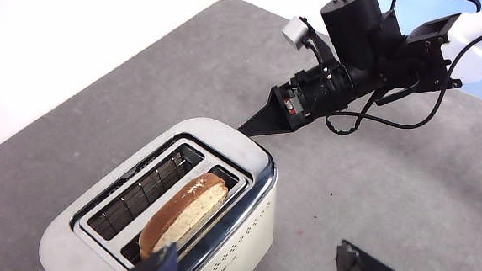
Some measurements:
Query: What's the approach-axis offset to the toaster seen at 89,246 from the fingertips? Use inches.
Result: Around 8.4 in forward.
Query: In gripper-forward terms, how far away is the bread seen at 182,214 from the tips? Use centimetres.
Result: Roughly 20.2 cm ahead of the tips.
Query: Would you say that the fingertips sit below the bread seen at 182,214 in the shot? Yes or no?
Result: Yes.
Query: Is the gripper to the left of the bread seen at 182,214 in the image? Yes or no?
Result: No.
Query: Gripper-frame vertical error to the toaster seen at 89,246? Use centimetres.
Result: Move the gripper 12.3 cm down.
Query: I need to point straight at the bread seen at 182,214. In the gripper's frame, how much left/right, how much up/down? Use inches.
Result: It's 2.7 in left and 3.3 in down in the gripper's frame.
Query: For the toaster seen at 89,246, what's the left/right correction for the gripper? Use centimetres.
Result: About 16.5 cm left, I think.
